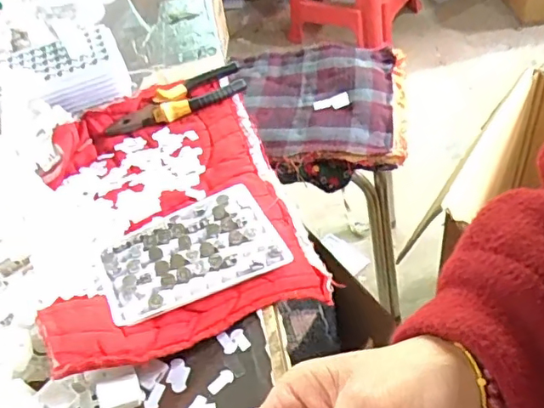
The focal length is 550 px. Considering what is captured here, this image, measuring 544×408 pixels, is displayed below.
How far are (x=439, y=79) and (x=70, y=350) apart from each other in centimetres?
155.8

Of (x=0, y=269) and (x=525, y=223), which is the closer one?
(x=525, y=223)

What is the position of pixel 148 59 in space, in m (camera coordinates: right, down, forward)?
(-0.146, -0.170, 0.649)

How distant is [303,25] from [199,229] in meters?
1.748

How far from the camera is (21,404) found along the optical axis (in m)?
0.330

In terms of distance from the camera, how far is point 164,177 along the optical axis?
484mm

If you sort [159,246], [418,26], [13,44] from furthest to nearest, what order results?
[418,26], [13,44], [159,246]

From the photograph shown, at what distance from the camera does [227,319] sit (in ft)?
1.208

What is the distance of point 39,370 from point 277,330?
16.2cm

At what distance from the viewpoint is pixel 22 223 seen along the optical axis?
0.449 metres

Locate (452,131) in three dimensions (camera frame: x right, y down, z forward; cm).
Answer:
(52.8, -21.3, 160.4)

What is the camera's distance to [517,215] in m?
0.276

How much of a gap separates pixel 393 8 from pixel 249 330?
5.667ft

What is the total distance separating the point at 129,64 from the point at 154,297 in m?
0.366

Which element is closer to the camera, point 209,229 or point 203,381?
point 203,381

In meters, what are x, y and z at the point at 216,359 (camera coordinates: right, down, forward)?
(-0.037, 0.102, 0.360)

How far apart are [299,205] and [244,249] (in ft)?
3.480

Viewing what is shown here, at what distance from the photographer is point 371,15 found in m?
1.836

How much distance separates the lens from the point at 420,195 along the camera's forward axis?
5.262 ft

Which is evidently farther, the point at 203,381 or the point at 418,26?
the point at 418,26

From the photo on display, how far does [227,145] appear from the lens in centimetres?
50.3

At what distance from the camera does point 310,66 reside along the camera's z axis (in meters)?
0.983

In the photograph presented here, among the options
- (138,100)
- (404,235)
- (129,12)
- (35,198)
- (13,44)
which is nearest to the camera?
(35,198)
